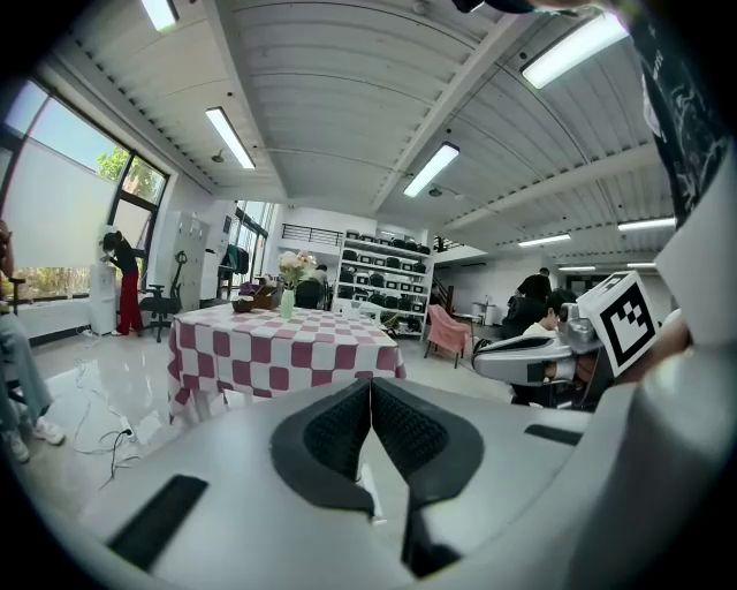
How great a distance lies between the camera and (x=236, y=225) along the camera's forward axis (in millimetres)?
4082

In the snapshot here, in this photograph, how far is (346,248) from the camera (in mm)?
3343

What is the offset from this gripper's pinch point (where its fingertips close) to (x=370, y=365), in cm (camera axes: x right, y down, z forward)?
(-0.1, 18.6, 44.6)

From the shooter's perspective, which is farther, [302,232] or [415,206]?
[302,232]

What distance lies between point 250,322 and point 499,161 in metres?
3.064

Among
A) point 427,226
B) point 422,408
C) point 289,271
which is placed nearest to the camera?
point 422,408

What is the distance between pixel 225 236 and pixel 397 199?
4.283 metres

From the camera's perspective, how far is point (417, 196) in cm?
299.0

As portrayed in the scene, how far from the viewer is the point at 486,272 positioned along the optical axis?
511.6cm

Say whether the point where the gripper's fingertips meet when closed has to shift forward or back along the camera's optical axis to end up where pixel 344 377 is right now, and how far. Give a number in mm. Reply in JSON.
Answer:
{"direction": "forward", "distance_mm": 427}

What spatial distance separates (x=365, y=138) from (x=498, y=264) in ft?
17.228

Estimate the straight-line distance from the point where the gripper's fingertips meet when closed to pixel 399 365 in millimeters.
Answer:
518

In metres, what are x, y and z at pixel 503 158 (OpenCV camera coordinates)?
(1.755, -1.762, 1.559)

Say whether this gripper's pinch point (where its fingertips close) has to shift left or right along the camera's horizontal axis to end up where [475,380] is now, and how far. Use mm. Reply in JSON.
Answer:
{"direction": "right", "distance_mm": 1355}

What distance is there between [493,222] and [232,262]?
21.115 ft

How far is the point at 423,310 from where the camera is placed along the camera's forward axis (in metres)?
3.689

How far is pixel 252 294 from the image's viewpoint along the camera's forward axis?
0.814m

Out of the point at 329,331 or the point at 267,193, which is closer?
the point at 329,331

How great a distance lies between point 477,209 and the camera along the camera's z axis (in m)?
2.971

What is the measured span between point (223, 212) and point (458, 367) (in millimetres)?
5923

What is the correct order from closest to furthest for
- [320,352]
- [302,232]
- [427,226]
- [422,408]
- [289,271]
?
[422,408] → [320,352] → [289,271] → [427,226] → [302,232]

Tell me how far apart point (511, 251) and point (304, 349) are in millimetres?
5878

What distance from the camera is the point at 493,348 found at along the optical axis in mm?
171

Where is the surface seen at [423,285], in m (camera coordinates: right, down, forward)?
(1.218, -0.202, 3.746)

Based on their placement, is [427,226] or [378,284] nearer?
[378,284]

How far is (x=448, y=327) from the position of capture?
8.076 feet

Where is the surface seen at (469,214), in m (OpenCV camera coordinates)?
(2.156, -1.697, 3.221)
